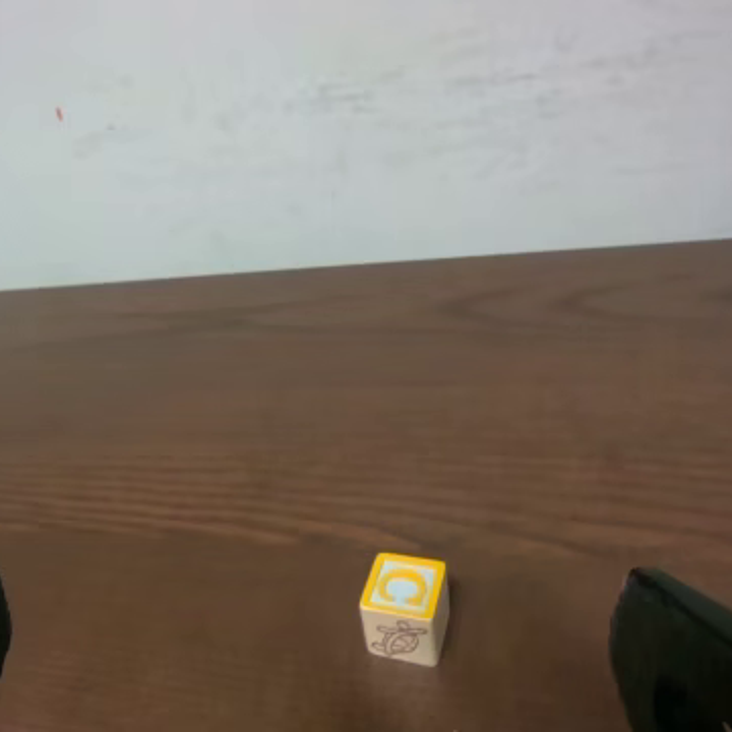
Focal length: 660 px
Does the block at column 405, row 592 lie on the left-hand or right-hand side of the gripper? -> Right.
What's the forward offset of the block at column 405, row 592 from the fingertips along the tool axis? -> 4.9 inches.
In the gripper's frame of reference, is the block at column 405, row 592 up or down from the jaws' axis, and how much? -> Down: 4.9 inches.
